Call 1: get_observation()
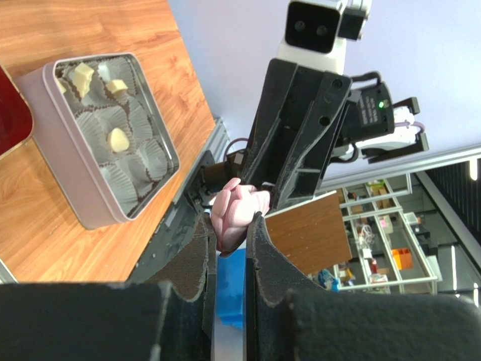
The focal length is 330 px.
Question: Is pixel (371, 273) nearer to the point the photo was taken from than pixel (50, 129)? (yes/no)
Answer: No

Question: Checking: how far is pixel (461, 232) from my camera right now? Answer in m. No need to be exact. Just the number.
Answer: 4.1

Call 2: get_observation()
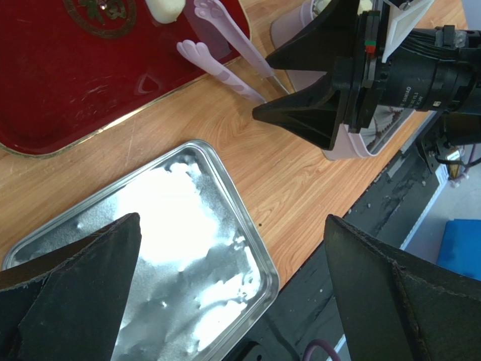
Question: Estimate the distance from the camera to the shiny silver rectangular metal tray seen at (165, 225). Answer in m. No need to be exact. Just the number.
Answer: 0.3

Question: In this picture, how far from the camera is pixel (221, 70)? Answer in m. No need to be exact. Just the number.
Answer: 0.3

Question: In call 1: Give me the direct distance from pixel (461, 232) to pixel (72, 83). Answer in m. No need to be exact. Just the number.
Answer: 4.9

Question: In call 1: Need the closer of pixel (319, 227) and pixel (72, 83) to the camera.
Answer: pixel (72, 83)

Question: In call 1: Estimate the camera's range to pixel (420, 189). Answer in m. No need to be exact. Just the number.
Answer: 4.6

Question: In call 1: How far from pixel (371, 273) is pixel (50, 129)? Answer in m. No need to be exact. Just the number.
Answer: 4.7

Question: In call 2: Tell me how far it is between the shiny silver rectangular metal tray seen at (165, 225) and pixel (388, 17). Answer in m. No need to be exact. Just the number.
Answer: 0.2

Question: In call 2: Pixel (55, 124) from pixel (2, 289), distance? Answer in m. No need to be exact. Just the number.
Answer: 0.2

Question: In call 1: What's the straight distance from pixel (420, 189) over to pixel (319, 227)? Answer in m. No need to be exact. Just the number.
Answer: 2.7

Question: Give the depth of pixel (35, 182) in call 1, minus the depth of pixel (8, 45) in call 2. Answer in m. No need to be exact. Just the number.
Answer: 0.1

